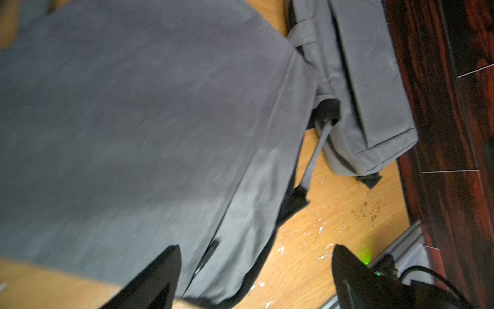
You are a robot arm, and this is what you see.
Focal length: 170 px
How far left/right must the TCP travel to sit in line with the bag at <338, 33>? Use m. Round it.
Something like 0.18m right.

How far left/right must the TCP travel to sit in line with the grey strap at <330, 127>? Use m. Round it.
Something like 0.13m right.

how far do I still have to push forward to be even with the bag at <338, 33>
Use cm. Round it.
34cm more.

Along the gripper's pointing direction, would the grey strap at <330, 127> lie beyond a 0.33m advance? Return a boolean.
False

